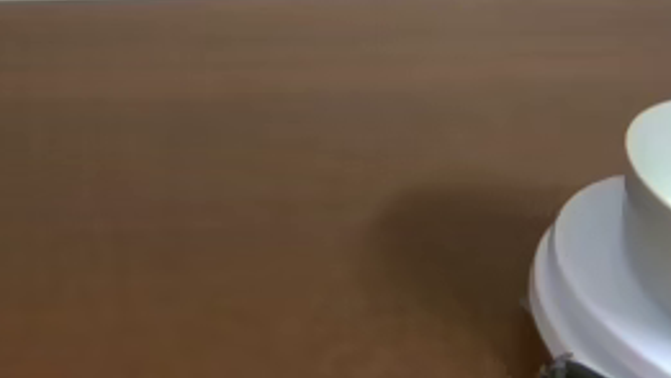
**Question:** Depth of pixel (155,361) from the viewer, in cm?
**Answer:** Roughly 32.4 cm.

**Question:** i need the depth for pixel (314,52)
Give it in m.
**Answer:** 0.563 m or so.

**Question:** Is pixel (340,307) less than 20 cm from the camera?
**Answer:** nope

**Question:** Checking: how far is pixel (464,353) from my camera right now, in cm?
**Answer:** Approximately 35.7 cm.

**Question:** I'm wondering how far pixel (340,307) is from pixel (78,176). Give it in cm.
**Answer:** 15.1 cm

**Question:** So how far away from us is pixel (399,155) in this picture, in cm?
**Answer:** Pixel (399,155) sits about 47.0 cm away.

